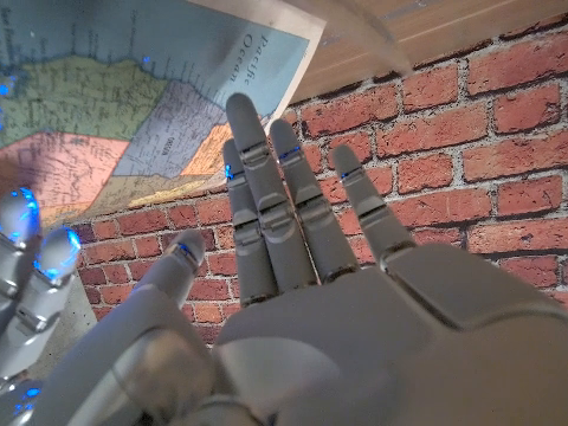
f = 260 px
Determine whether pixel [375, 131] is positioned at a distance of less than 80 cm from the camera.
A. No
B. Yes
B
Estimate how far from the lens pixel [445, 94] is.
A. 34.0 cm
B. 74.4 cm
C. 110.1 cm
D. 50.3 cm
D
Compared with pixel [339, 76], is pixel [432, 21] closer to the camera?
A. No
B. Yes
B
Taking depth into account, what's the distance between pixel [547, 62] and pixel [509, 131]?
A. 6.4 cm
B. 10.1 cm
B
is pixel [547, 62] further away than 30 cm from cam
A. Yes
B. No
A
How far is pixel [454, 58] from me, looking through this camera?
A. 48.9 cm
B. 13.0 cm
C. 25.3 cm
A
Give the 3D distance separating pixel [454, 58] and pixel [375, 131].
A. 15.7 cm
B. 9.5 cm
A
